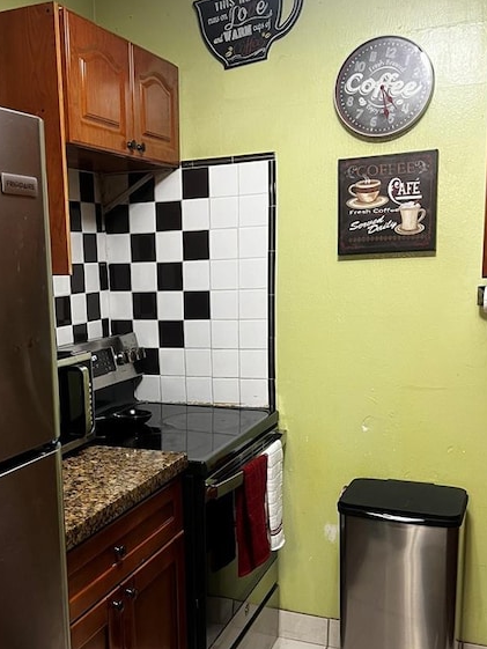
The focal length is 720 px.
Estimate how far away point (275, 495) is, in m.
2.55
